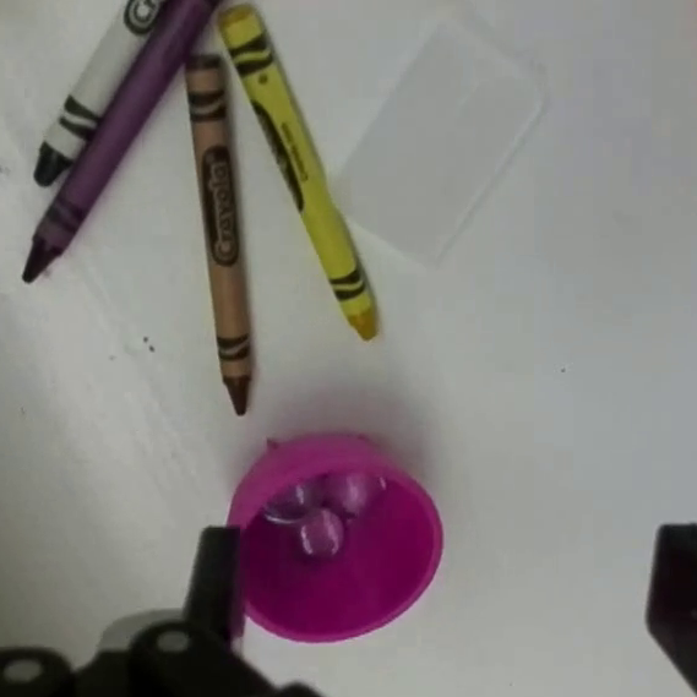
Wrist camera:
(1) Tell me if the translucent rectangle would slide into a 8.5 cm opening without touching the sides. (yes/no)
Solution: yes
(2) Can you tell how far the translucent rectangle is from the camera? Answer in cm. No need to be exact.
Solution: about 22 cm
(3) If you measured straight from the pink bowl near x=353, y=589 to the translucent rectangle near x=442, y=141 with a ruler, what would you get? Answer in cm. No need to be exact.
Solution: about 12 cm
